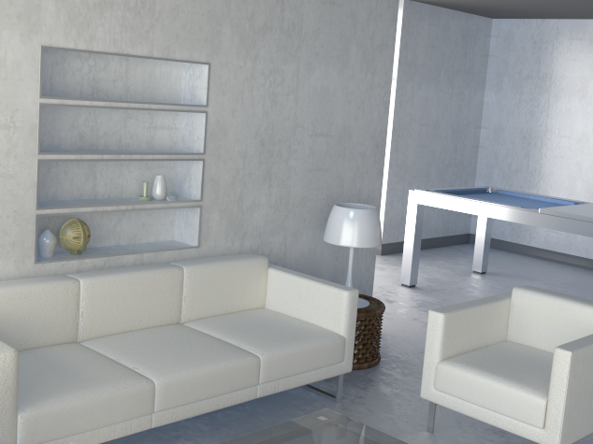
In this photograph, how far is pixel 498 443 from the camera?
389 centimetres

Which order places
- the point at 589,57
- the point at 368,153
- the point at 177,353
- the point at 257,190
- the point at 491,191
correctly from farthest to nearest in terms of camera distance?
the point at 589,57 → the point at 491,191 → the point at 368,153 → the point at 257,190 → the point at 177,353

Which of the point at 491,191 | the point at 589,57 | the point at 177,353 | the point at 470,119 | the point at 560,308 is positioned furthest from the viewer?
the point at 470,119

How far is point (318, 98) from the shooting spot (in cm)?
496

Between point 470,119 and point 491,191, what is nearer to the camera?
point 491,191

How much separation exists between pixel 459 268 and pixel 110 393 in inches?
202

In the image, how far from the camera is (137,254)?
426cm

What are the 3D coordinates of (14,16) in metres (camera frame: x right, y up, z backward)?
(-1.20, 0.88, -3.62)

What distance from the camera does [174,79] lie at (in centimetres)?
449

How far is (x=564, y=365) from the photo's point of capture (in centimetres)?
341

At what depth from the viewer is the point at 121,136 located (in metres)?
4.33

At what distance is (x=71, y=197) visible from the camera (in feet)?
13.8

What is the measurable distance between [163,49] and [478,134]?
18.4 ft

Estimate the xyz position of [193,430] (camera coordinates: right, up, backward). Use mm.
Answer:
(-469, -951, -3835)

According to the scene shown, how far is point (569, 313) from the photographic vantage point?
402 centimetres

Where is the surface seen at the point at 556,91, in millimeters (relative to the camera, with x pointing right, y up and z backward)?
(2684, 1355, -8417)

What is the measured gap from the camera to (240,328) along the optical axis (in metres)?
4.15

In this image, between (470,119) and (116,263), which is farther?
(470,119)

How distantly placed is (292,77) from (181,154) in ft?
2.86

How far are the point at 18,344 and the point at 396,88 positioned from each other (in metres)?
5.17

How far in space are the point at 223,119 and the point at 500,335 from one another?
73.4 inches

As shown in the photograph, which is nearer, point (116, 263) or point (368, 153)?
point (116, 263)

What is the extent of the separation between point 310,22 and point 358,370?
2.04m
